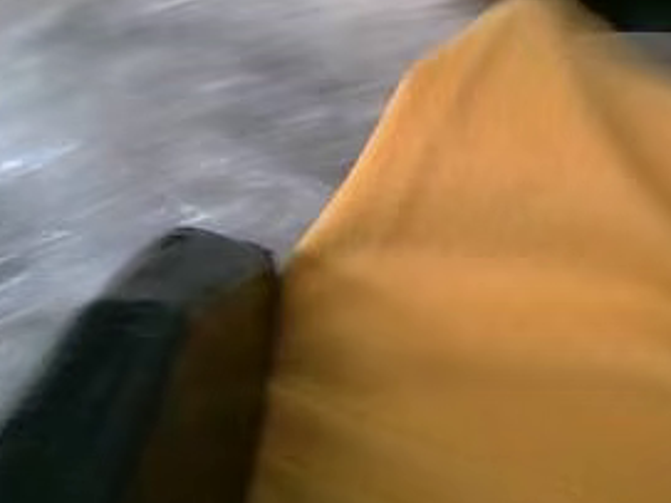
Tell me how far into the scene the point at column 63, row 125 sits, measured from the camera.
Answer:
Somewhere near 11.4 centimetres.
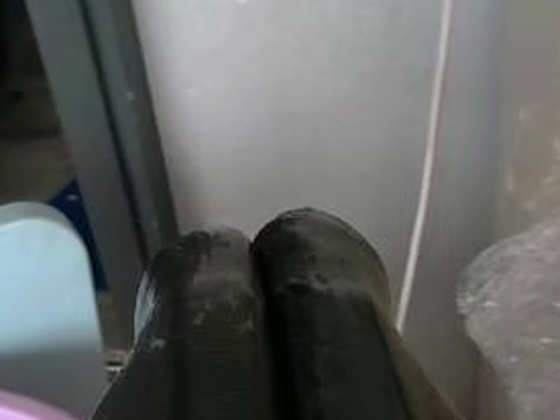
Tell me how far into the scene the point at column 337, row 54 sits, measured from the camera.
Answer:
Somewhere near 75.8 centimetres.
